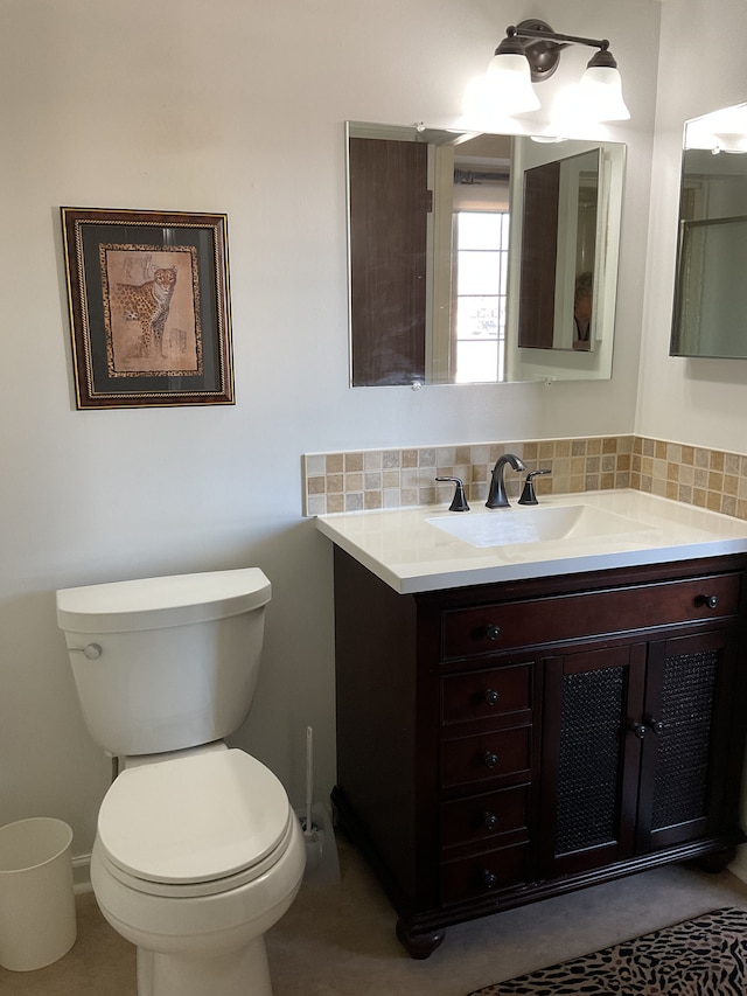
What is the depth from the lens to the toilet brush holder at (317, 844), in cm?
214.3
